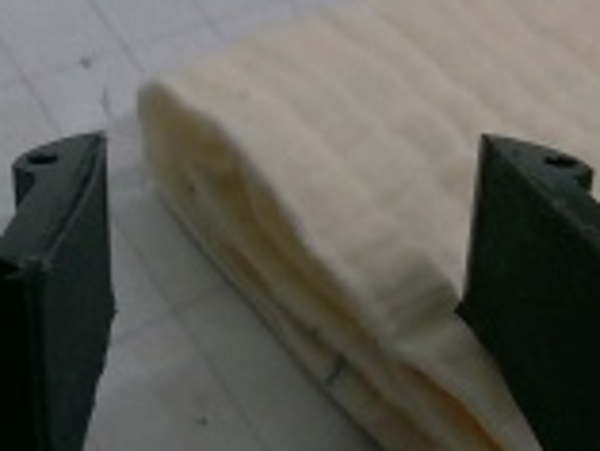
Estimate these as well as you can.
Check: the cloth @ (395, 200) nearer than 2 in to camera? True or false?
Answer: False
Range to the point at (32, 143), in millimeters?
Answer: 130 mm
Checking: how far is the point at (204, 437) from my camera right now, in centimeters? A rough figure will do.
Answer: 12 cm
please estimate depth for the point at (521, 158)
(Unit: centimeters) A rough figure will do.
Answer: 9 cm
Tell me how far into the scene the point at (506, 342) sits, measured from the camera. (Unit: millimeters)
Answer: 95 mm
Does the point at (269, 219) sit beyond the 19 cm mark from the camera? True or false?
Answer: False
